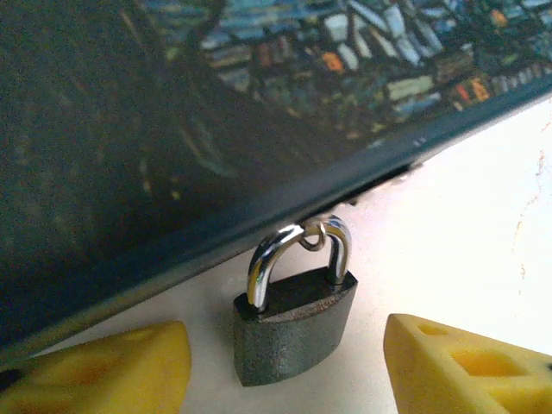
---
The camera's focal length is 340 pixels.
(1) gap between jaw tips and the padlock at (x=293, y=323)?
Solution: 0.014 meters.
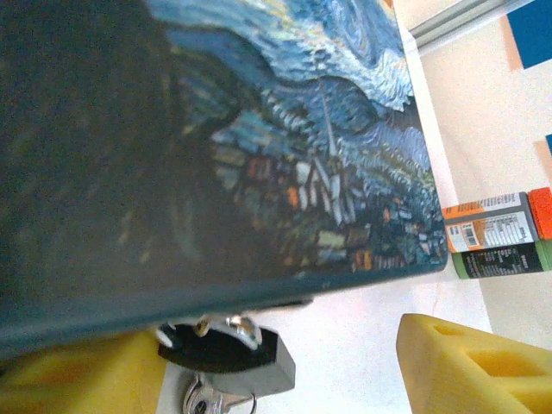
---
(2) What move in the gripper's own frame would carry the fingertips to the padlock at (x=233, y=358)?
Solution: Left by 0.013 meters, then down by 0.001 meters, then back by 0.008 meters.
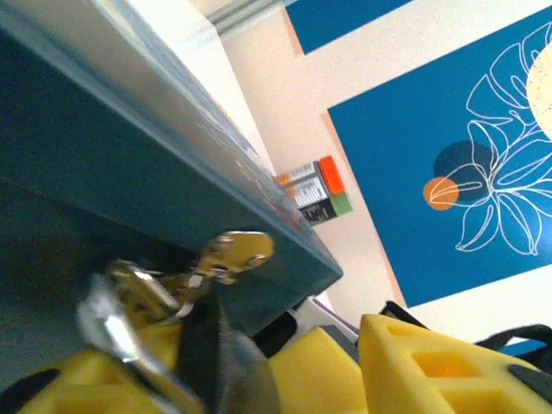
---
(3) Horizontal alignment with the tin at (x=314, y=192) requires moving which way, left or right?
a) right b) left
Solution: a
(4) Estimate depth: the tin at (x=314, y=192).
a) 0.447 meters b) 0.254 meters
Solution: a
